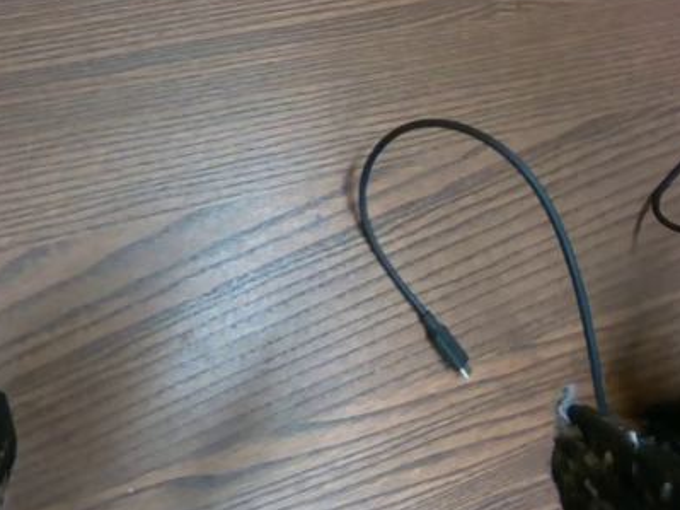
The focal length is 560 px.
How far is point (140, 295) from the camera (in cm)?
27.7
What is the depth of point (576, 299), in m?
0.33
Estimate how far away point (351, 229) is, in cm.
30.8
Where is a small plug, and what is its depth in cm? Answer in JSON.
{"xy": [452, 355], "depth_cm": 30.6}
